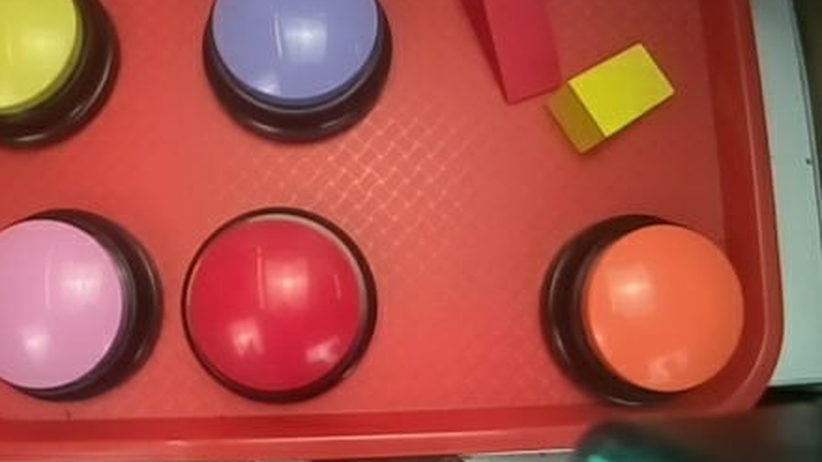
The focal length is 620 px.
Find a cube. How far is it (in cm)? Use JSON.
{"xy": [611, 94], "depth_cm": 27.8}
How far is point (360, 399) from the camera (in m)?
0.288
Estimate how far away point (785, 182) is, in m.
0.303
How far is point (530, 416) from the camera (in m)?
0.283
